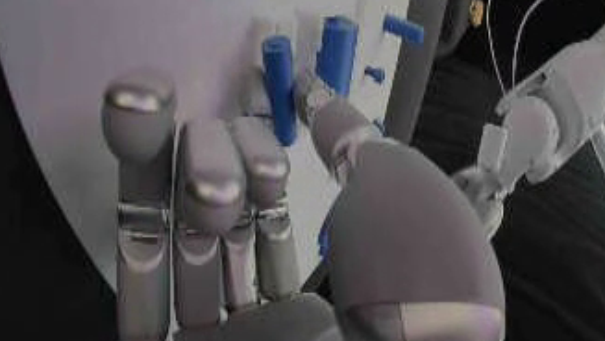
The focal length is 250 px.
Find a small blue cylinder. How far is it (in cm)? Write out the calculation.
Position in the image: (333, 65)
Opposite edges: (319, 52), (354, 58)
Size in pixels = √((354 − 319)² + (58 − 52)²) = 36 px
Actual size ≈ 2.2 cm
Depth = focal length × actual size ÷ size in pixels = 250 × 2.2 ÷ 36 = 15.3 cm
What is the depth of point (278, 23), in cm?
13.1
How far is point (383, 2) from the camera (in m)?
0.224
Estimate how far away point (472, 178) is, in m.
0.310
